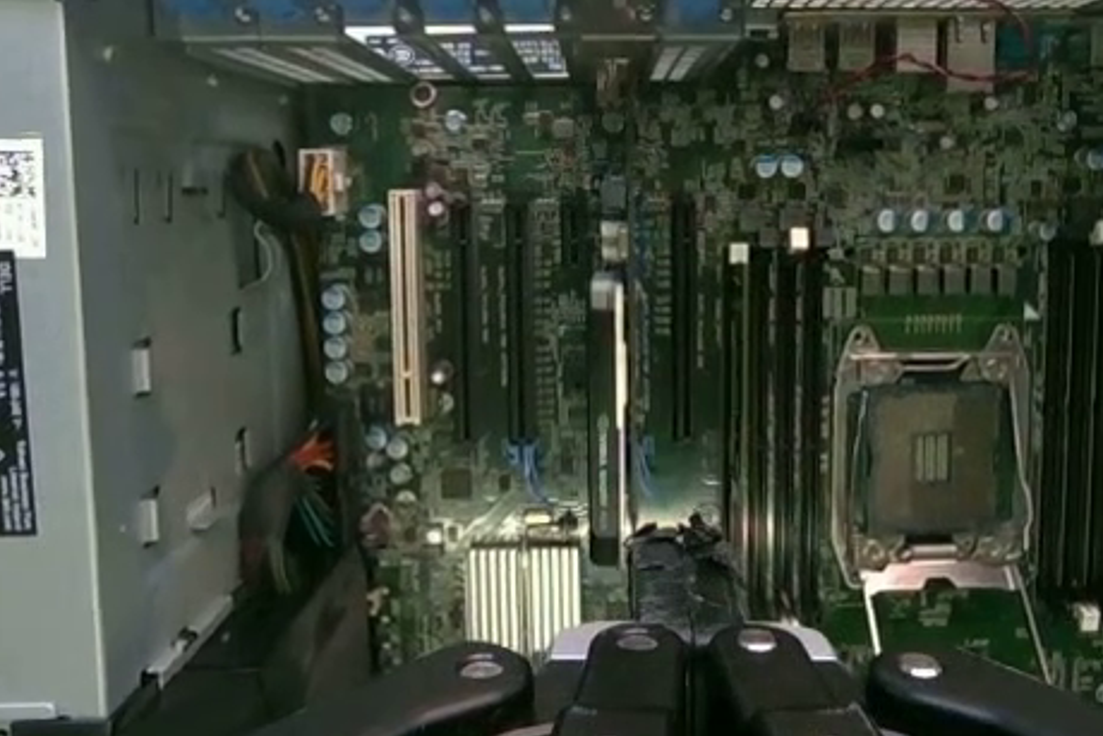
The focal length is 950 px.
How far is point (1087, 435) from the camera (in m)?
0.364
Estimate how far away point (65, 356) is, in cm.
20.7
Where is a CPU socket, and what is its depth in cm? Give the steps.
Location: (931, 425)
Edge pixels: (931, 351), (931, 576)
Size in the image = 576 - 351 = 225 px
Actual size ~ 8.6 cm
Depth = focal length * actual size / size in the image = 950 * 8.6 / 225 = 36.3 cm
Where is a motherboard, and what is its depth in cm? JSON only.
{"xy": [809, 298], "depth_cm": 35.6}
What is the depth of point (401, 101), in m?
0.348
